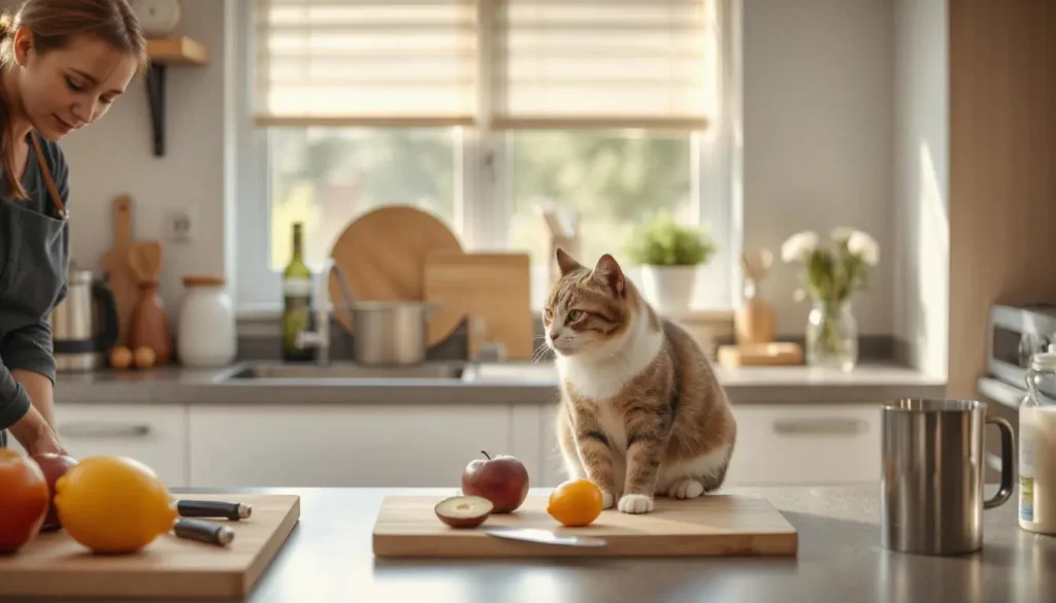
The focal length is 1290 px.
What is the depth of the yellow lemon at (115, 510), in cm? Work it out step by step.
Endpoints: (54, 503), (173, 503)
True size ≈ 12.3 cm
Size in pixels = 173 − 54 = 119 px
Depth = focal length × true size ÷ size in pixels = 1290 × 12.3 ÷ 119 = 133.3 cm
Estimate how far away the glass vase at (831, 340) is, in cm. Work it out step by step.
Endpoints: (831, 302), (831, 369)
True size ≈ 17.6 cm
Size in pixels = 369 − 302 = 67 px
Depth = focal length × true size ÷ size in pixels = 1290 × 17.6 ÷ 67 = 338.9 cm
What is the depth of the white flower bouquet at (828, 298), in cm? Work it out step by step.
Endpoints: (839, 227), (839, 370)
True size ≈ 37.7 cm
Size in pixels = 370 − 227 = 143 px
Depth = focal length × true size ÷ size in pixels = 1290 × 37.7 ÷ 143 = 340.1 cm
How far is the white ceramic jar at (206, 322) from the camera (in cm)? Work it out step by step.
Endpoints: (207, 275), (206, 368)
True size ≈ 25.3 cm
Size in pixels = √((207 − 206)² + (368 − 275)²) = 93 px
Depth = focal length × true size ÷ size in pixels = 1290 × 25.3 ÷ 93 = 350.9 cm
